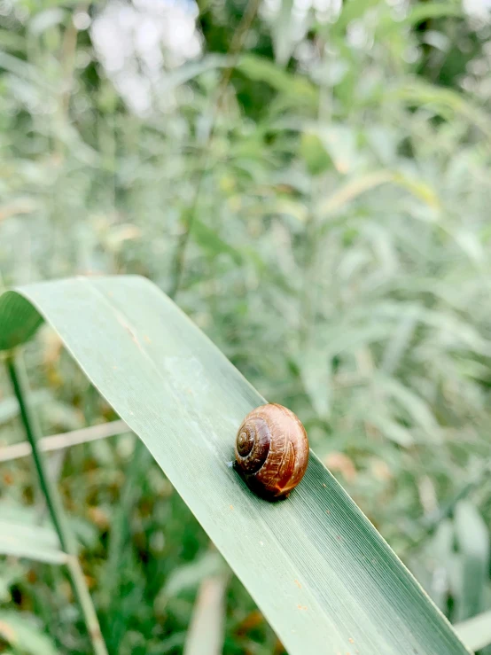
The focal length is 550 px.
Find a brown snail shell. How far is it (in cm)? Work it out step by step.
Pixel: (271, 450)
Edges: (270, 403), (272, 499)
Span in pixels = √((272 − 270)² + (499 − 403)²) = 96 px
Actual span ≈ 1.8 cm
Distance = focal length × actual span / span in pixels = 550 × 1.8 / 96 = 10.3 cm
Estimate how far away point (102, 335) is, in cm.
10.0
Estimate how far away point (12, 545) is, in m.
0.12
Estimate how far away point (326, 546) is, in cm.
8.6
